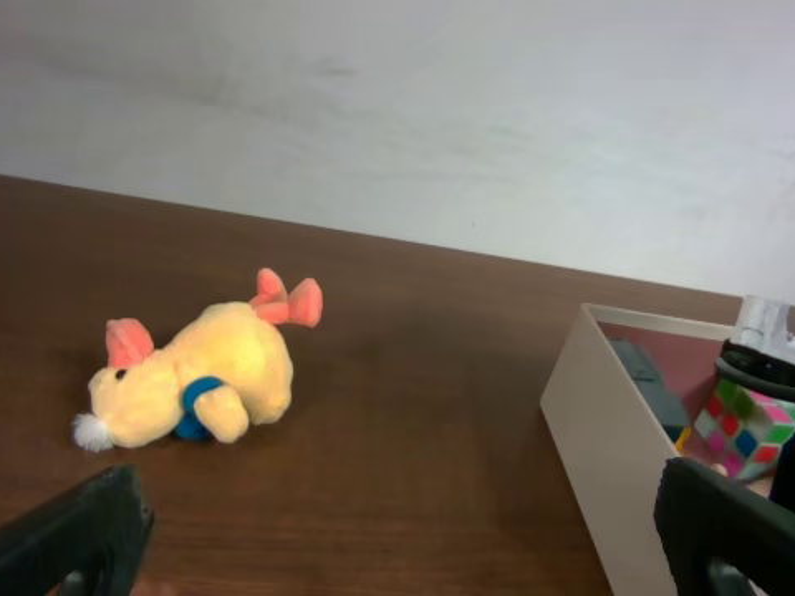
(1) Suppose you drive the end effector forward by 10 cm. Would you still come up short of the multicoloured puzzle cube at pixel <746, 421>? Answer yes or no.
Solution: Yes
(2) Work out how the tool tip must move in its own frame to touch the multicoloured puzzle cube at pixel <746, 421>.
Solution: Right 24.0 cm, then down 17.2 cm, then forward 23.1 cm
